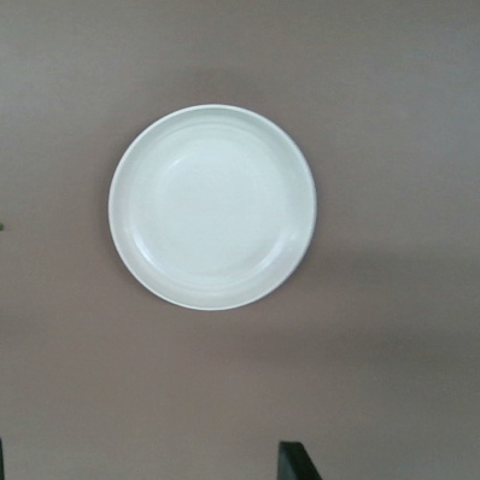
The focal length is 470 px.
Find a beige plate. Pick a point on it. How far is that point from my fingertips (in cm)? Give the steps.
Where the fingertips would meet: pixel (144, 451), depth ≈ 16.4 cm
Beige plate: pixel (211, 208), depth ≈ 47.0 cm
Forward = object depth − fingertip depth = 47.0 − 16.4 = 30.6 cm
Right of the fingertips ≈ 4.7 cm
Down from the fingertips ≈ -13.4 cm
Straight-line distance = √(forward² + right² + down²) = √(30.6² + 4.7² + (-13.4)²) = 33.7 cm
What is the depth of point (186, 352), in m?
0.52
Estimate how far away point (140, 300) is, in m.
0.51
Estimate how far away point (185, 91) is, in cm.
44.5
